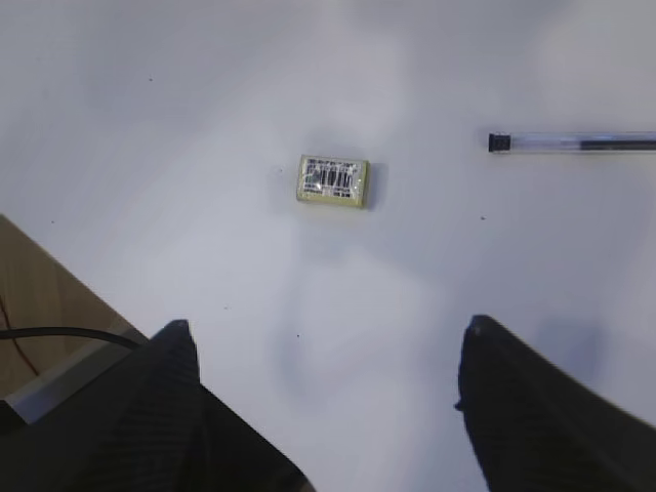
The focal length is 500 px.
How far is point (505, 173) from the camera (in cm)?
22.3
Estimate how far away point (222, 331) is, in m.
0.252
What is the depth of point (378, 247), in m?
0.235
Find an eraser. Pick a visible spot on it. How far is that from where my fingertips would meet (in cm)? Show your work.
Where the fingertips would meet: pixel (325, 331), depth ≈ 12.1 cm
Eraser: pixel (333, 181), depth ≈ 23.0 cm
Forward = object depth - fingertip depth = 23.0 - 12.1 = 10.9 cm
Right of the fingertips ≈ 0.3 cm
Down from the fingertips ≈ -4.6 cm
Distance = √(forward² + right² + down²) = √(10.9² + 0.3² + (-4.6)²) = 11.8 cm
